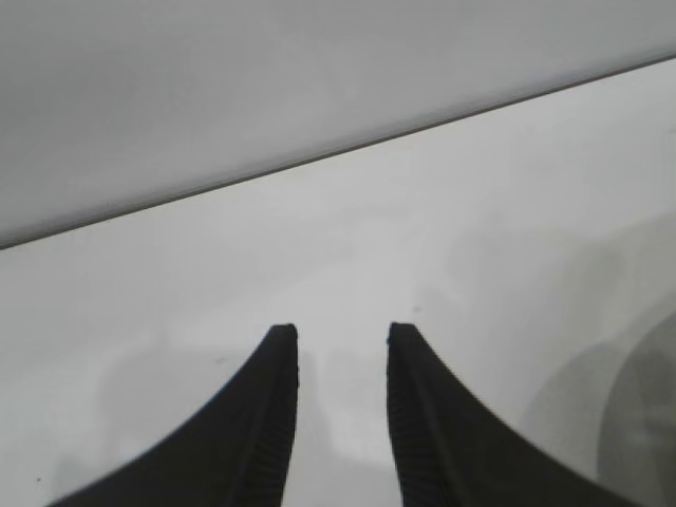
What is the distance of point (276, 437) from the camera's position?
89mm

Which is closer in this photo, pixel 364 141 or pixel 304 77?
pixel 304 77

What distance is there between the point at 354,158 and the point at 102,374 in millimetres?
183

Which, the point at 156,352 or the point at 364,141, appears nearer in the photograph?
the point at 156,352

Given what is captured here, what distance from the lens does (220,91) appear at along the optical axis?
0.278 metres

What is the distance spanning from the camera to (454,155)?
344 millimetres

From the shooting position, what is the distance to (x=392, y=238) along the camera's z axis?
0.313m

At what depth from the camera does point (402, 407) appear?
0.338ft

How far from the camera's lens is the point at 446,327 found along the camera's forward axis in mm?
292

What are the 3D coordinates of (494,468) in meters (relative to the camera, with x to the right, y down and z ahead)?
(0.019, 0.029, 0.070)

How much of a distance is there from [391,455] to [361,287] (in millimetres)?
86

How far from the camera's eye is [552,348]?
0.292 meters

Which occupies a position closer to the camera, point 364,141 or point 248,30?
point 248,30

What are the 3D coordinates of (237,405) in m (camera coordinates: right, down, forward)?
(-0.017, 0.026, 0.086)

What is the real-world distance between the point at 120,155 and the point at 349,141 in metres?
0.142

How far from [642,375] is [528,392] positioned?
0.207 ft

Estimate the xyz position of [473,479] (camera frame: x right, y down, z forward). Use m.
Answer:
(0.016, 0.029, 0.067)

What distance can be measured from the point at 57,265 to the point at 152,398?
0.292 feet

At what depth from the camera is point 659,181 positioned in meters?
0.348

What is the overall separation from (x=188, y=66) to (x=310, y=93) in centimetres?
7.3

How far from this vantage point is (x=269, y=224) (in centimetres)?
31.1
